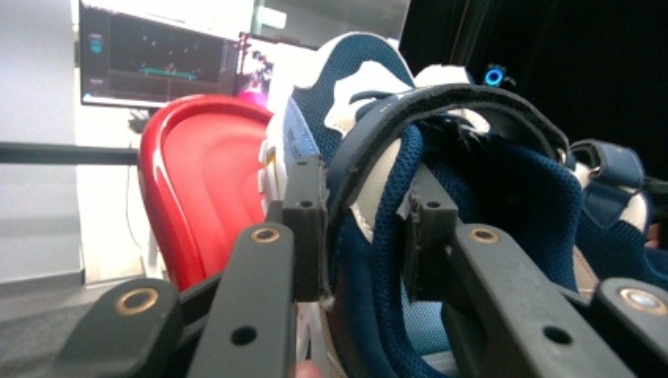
[request] How far is point (254,96) from where the picture was taken, in meters? A rough figure will do. Just the number.
[reply] 1.7
[request] the camera and point (60,183) more than 3 m apart?
[reply] Nope
[request] Point (77,87) is how far from point (254,96), in meters? A rough figure will do. Just the number.
[reply] 0.7
[request] How far is point (77,87) from where the picture was taken, in meters? A rough figure will do. Just the number.
[reply] 1.2
[request] Which is closer to the camera if you compare point (199,106) and point (181,363)?
[reply] point (181,363)
